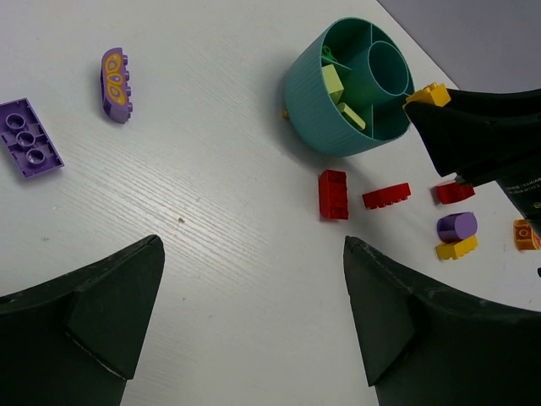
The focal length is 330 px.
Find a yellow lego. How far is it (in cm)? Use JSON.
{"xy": [451, 249], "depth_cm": 51.2}
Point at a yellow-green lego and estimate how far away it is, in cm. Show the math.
Pixel: (335, 88)
Endpoints: (325, 66), (339, 97)
Apparent size = √((339 − 325)² + (97 − 66)²) = 34 px
True size ≈ 3.6 cm
Distance = focal length × true size ÷ apparent size = 330 × 3.6 ÷ 34 = 34.9 cm
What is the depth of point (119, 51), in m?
0.309
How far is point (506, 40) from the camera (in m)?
0.533
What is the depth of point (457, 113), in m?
0.298
